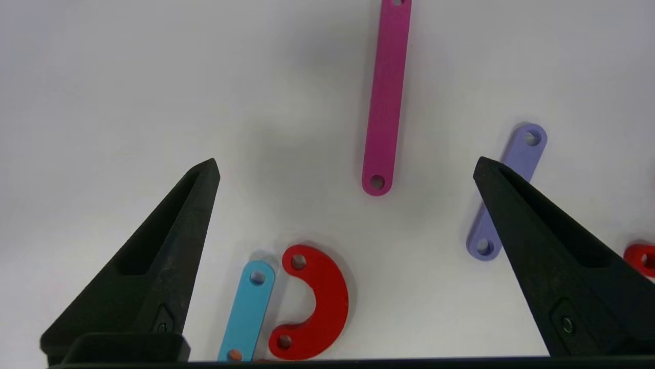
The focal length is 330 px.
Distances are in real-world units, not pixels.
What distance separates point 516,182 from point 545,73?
0.15 metres

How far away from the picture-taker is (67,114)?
0.23 m

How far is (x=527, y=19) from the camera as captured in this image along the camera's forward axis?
8.37 inches

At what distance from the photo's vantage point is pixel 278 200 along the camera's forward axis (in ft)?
0.70

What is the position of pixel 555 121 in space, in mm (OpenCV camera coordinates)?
(148, -38, 209)

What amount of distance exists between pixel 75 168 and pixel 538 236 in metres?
0.27

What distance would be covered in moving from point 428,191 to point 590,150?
0.11 m

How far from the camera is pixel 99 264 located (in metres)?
0.22

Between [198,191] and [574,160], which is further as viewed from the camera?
[574,160]

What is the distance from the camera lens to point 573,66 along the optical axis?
0.21m

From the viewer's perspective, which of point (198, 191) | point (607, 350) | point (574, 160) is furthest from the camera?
point (574, 160)

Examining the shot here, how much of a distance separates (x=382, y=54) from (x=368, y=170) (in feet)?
0.24

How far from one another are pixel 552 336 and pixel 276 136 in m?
0.17

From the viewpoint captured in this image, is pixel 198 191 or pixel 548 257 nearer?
pixel 548 257

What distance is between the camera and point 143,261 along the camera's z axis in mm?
79

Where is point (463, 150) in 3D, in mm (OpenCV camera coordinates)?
(89, -20, 211)

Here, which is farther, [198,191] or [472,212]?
[472,212]

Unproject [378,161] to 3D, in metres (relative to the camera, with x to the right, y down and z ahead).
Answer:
(0.033, -0.012, 0.203)

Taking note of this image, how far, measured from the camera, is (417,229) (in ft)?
0.69

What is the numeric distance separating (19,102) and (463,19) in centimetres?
30.8

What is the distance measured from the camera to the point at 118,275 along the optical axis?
7.3cm

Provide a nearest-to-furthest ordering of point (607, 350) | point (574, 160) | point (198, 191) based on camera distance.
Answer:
point (607, 350) → point (198, 191) → point (574, 160)

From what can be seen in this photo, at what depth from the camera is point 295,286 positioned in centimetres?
21.1
